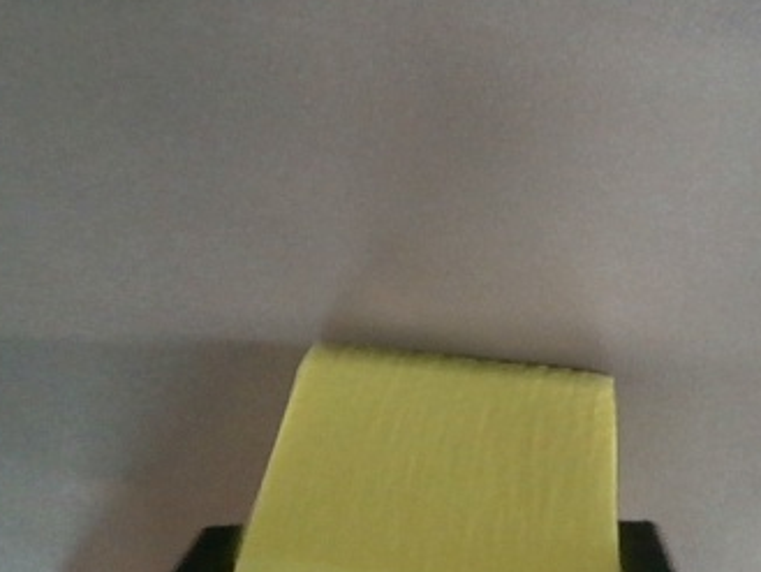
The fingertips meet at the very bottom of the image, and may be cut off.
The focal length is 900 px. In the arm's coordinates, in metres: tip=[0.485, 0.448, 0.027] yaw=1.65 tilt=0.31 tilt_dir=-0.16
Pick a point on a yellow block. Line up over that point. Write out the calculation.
Yellow block: at (438, 487)
Spot straight below the gripper: (430, 559)
Gap right in the image ≈ 0.003 m
Gap up in the image ≈ 0.021 m
Image right, in the arm's axes = (cos(yaw), sin(yaw)) = (cos(1.65), sin(1.65)) = (-0.079, 0.997)
Image up, in the arm's axes = (-sin(yaw), cos(yaw)) = (-0.997, -0.079)
Move = gap right × image right + gap up × image up = 0.003 × (-0.079, 0.997) + 0.021 × (-0.997, -0.079) = (-0.021, 0.001) m
Goal = tip + move = (0.485, 0.448) + (-0.021, 0.001) = (0.464, 0.449) m
Length of the move = √((-0.021)² + 0.001²) = 0.021 m
Lined up to begin with (within 0.02 m)? 0.021 ≥ 0.02, so no
